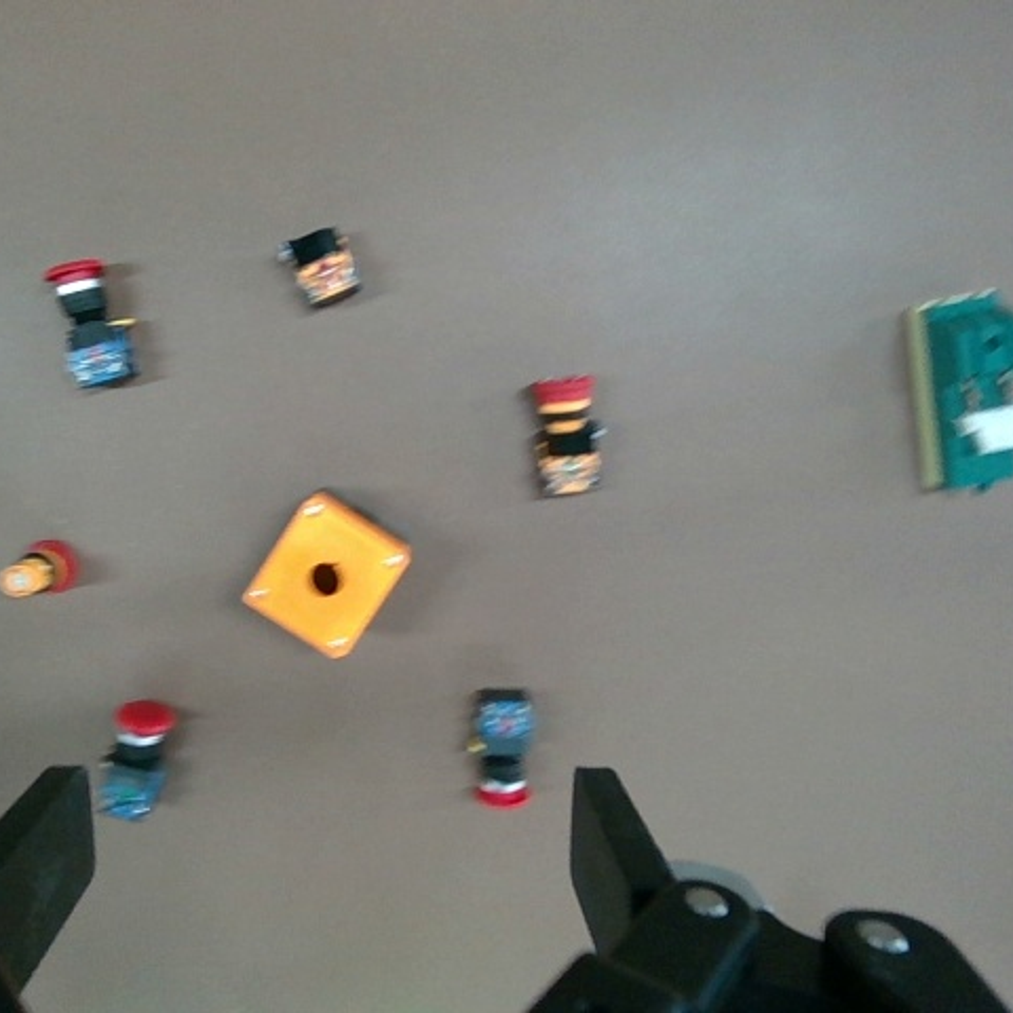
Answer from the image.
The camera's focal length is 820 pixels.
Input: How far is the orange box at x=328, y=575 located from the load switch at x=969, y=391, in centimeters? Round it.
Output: approximately 42 centimeters
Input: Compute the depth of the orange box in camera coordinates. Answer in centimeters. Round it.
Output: approximately 52 centimeters
